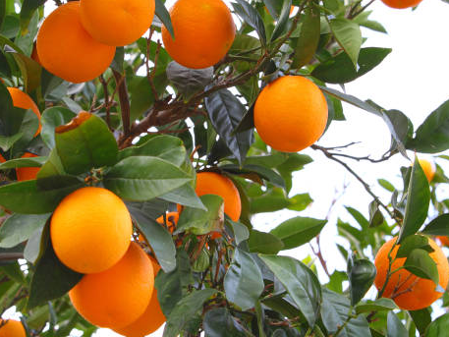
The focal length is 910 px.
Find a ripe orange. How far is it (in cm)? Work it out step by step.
Location: (116, 290)
Edges: (84, 317), (150, 261)
Span in pixels = √((150 − 84)² + (317 − 261)²) = 87 px
True span ≈ 8.0 cm
Depth = focal length × true span / span in pixels = 910 × 8.0 / 87 = 83.7 cm
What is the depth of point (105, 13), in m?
0.87
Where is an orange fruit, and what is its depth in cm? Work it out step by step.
Location: (90, 230)
Edges: (80, 272), (102, 188)
Span in pixels = √((102 − 80)² + (272 − 188)²) = 87 px
True span ≈ 7.4 cm
Depth = focal length × true span / span in pixels = 910 × 7.4 / 87 = 77.4 cm
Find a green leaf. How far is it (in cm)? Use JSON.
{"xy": [34, 194], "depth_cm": 80.6}
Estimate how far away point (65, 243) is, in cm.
76.9
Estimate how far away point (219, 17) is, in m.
0.99
